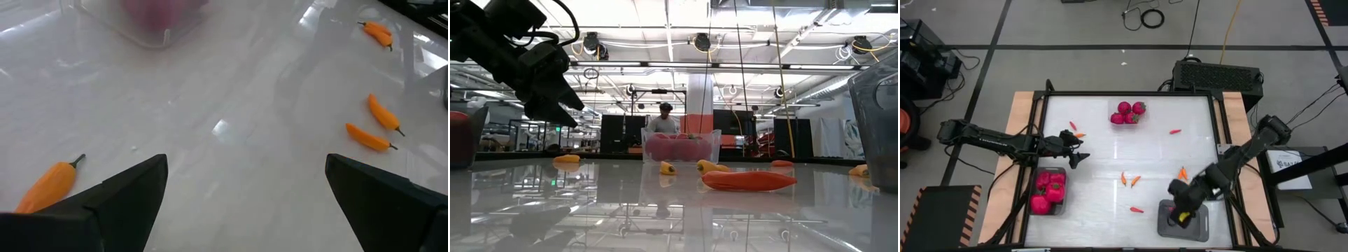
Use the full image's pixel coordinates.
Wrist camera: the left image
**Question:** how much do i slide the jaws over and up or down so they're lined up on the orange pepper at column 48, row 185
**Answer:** left 125 mm; down 29 mm

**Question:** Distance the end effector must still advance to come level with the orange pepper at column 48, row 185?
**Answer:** 27 mm

